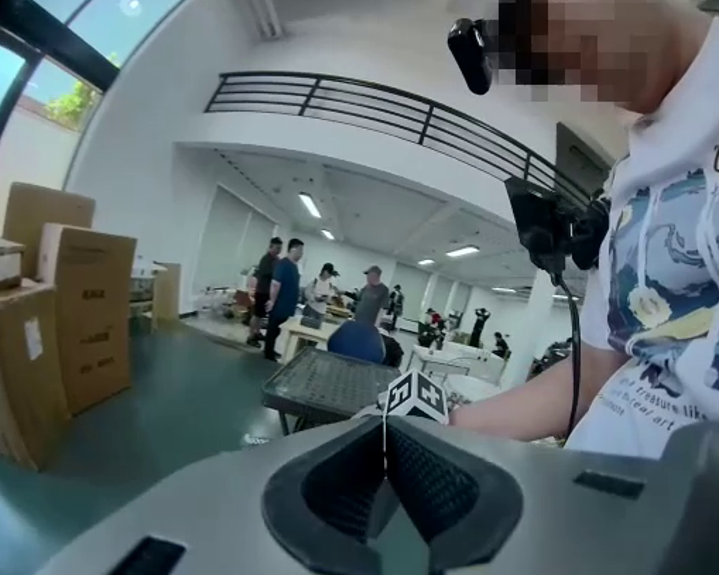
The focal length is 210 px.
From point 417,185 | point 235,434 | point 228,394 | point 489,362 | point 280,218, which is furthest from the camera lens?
point 280,218

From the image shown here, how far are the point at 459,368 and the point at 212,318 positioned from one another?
14.905ft

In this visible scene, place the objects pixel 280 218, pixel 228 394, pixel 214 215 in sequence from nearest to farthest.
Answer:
1. pixel 228 394
2. pixel 214 215
3. pixel 280 218

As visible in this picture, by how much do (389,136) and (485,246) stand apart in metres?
3.115

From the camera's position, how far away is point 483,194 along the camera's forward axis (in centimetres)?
235.8

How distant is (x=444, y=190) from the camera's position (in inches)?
93.27

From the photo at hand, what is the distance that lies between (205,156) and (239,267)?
9.272 ft

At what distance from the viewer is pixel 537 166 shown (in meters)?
2.462

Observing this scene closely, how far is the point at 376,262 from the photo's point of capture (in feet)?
19.745

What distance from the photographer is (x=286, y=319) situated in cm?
287.9

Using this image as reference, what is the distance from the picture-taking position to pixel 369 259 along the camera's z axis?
6.016m

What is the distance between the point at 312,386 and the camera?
876 mm

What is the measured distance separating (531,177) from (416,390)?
3.764 meters

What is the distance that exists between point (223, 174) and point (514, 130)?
4941 millimetres

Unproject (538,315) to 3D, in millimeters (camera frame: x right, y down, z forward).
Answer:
(2456, 334, 2348)

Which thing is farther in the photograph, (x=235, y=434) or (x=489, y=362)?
(x=489, y=362)

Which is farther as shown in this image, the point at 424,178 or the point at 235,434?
the point at 424,178

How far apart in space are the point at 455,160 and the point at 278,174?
3002 mm

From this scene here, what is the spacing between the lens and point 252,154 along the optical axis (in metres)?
3.083

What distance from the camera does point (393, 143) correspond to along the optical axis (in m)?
2.333

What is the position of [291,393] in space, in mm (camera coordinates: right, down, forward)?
(-276, 413, 773)

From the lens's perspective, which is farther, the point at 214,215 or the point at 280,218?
the point at 280,218

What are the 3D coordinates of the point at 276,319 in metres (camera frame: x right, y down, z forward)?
(-1.132, 0.423, 2.804)
